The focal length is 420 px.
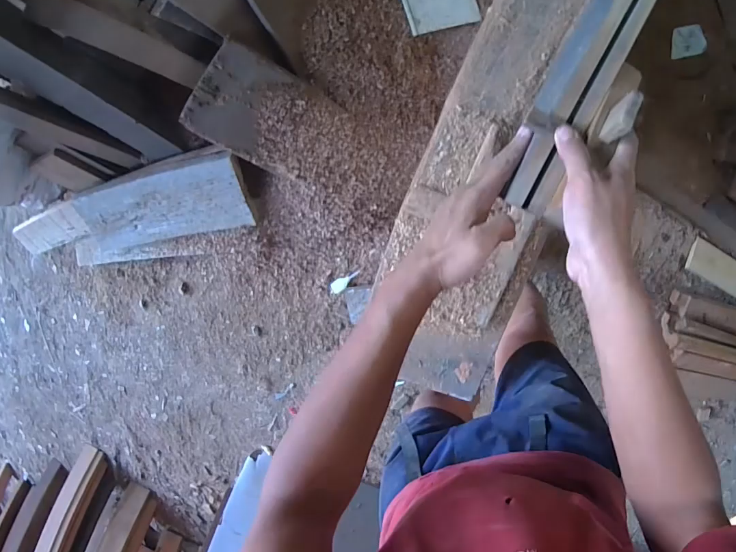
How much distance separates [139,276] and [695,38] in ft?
6.81

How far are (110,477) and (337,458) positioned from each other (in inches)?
86.47

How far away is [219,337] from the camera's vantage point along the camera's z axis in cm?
143.6

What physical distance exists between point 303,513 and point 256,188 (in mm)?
1001

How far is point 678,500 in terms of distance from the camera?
0.24 metres

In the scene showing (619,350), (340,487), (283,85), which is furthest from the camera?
(283,85)

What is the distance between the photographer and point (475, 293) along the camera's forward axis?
0.57 metres

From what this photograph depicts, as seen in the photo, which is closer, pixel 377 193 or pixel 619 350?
pixel 619 350

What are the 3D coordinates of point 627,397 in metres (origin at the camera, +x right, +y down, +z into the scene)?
(0.211, 0.100, 0.290)

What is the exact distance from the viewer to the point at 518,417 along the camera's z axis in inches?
21.47

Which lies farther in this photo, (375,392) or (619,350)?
(375,392)

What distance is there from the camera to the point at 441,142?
1.806ft

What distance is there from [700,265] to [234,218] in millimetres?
1459

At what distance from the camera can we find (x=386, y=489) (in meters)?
0.59

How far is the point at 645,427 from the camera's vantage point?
0.28 meters

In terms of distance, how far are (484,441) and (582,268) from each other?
1.118 ft

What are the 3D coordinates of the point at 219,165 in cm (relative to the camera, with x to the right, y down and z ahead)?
(-40.2, -29.0, 104.2)

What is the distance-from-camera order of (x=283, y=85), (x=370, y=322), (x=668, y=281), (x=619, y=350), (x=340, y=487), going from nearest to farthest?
(x=619, y=350)
(x=340, y=487)
(x=370, y=322)
(x=283, y=85)
(x=668, y=281)

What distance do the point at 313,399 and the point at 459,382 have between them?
1.041ft

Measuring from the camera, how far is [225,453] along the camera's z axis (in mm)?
1560

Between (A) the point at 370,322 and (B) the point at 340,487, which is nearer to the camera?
(B) the point at 340,487

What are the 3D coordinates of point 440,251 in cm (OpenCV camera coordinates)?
(6.5, -2.2, 37.7)

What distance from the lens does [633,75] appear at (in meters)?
0.33
